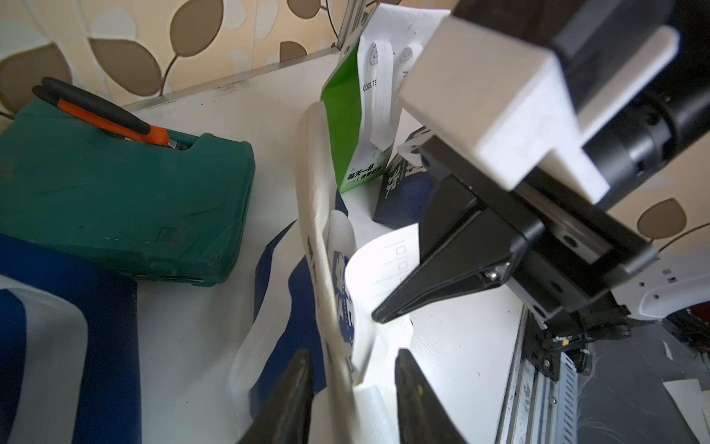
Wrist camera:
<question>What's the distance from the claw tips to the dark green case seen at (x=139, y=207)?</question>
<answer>29.7 cm</answer>
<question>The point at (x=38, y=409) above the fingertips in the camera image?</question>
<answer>no</answer>
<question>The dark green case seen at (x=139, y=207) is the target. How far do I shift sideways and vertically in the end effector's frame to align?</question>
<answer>left by 23.3 cm and down by 2.0 cm</answer>
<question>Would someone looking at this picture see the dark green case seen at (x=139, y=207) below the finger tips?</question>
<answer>no</answer>
